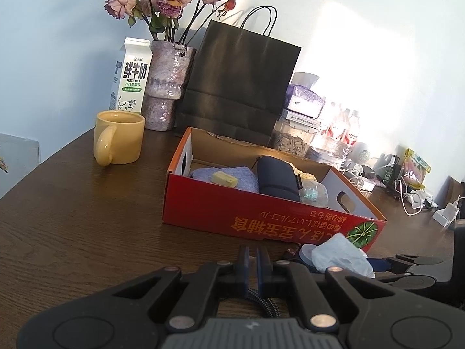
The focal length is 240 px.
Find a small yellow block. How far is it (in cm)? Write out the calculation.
Location: (219, 176)
Opposite edges: (212, 175), (237, 182)
Apparent size = √((237 − 212)² + (182 − 175)²) = 26 px
Real size ≈ 3.6 cm
Distance = focal length × real size / apparent size = 240 × 3.6 / 26 = 33.2 cm
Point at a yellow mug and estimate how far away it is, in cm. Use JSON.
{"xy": [118, 130], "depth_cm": 34.7}
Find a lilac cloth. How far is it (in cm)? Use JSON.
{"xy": [248, 182], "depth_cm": 35.6}
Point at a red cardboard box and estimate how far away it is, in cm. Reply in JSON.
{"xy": [194, 204], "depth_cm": 27.8}
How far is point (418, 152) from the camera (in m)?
0.899
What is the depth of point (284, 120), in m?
0.632
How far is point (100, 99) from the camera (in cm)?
62.0
